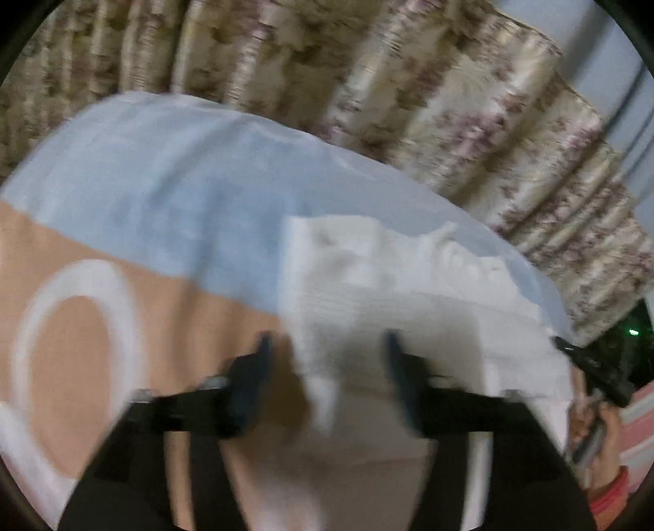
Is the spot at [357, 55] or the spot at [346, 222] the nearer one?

spot at [346, 222]

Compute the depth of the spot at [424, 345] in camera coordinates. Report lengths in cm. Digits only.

17.0

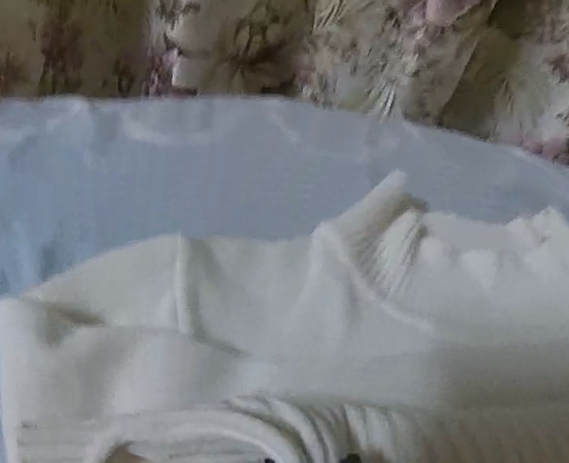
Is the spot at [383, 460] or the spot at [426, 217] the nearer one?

spot at [383, 460]

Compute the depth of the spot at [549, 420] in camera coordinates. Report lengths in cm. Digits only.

14.2

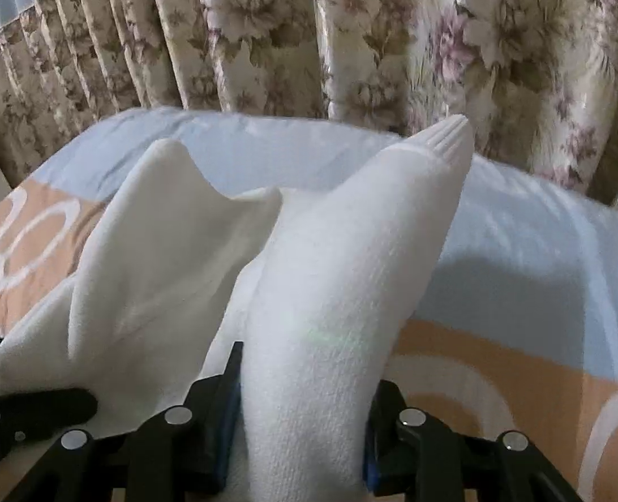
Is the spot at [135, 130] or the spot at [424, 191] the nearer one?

spot at [424, 191]

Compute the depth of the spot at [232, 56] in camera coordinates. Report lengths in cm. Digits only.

57.4

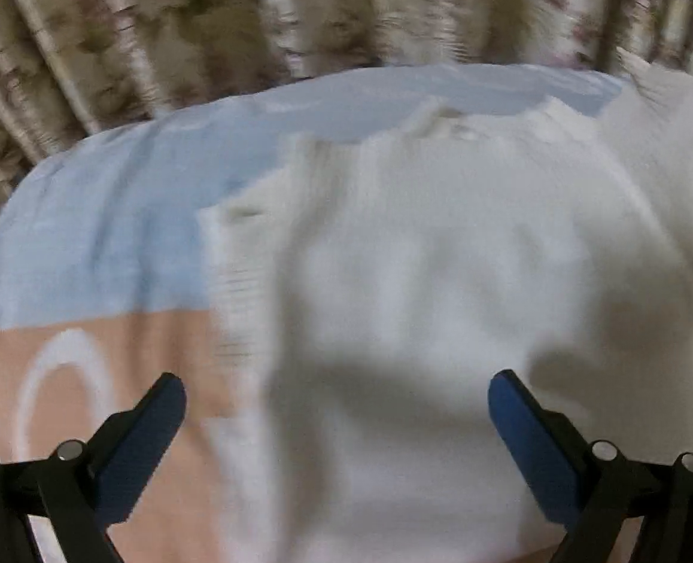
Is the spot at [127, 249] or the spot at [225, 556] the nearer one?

spot at [225, 556]

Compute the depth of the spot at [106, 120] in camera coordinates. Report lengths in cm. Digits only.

47.5

